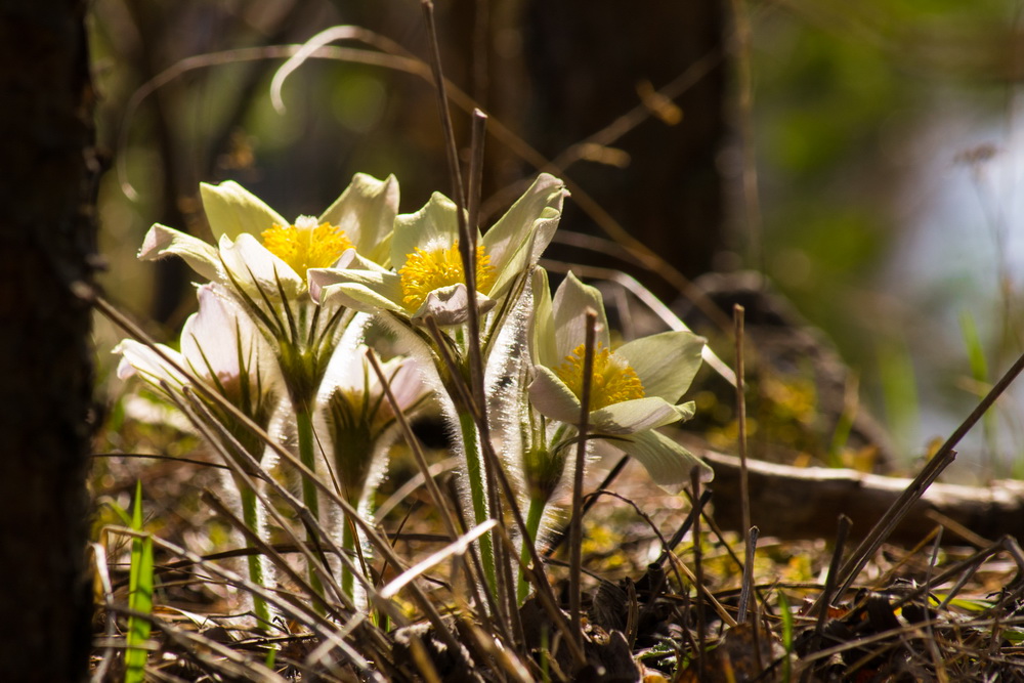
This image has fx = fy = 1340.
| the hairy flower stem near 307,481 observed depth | 0.307 meters |
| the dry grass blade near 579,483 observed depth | 0.268 meters |
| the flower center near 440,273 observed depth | 0.296 meters |
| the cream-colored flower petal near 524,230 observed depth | 0.296 meters |
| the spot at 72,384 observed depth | 0.239 meters |
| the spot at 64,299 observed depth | 0.236 meters |
